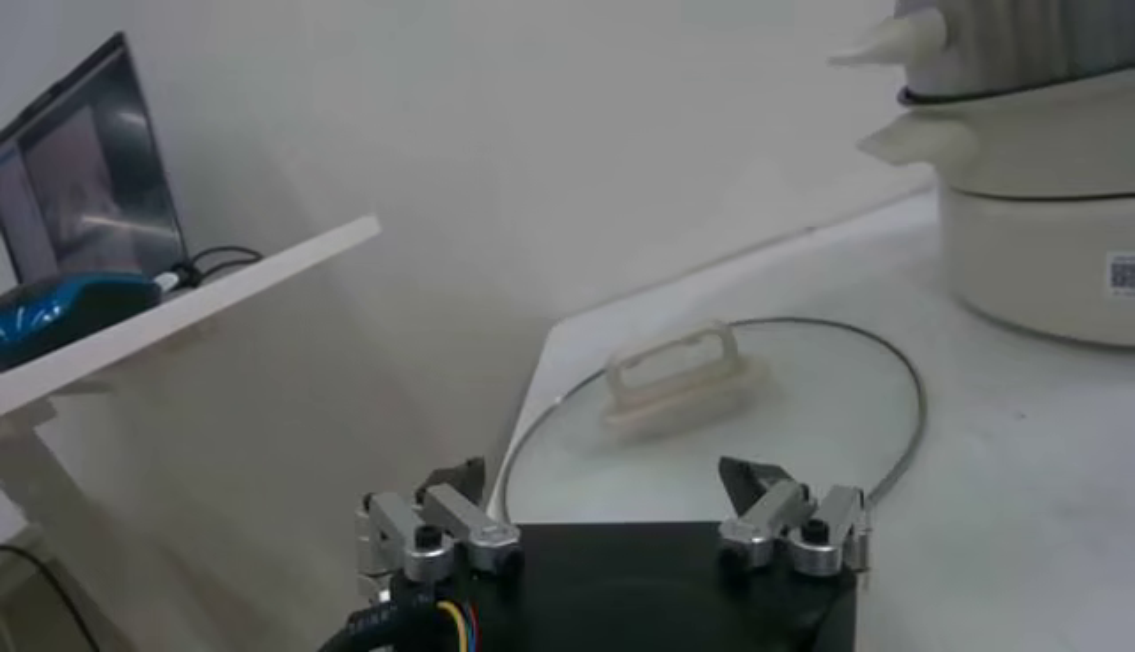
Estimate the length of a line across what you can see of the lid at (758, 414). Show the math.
Actual span ≈ 29.3 cm
Edge pixels: (509, 460), (920, 385)
Span in the image = √((920 - 509)² + (460 - 385)²) = 418 px
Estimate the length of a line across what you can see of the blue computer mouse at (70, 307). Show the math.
Actual span ≈ 3.5 cm
Edge pixels: (58, 277), (83, 336)
Span in the image = √((83 - 58)² + (336 - 277)²) = 64 px
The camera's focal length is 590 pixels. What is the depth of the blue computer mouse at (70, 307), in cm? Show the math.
Depth = focal length × actual span / span in the image = 590 × 3.5 / 64 = 32.3 cm
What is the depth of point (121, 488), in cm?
94.8
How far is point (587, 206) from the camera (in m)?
0.696
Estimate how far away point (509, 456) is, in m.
0.479
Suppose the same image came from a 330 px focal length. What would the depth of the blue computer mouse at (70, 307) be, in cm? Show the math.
Depth = focal length × actual span / span in the image = 330 × 3.5 / 64 = 18.0 cm
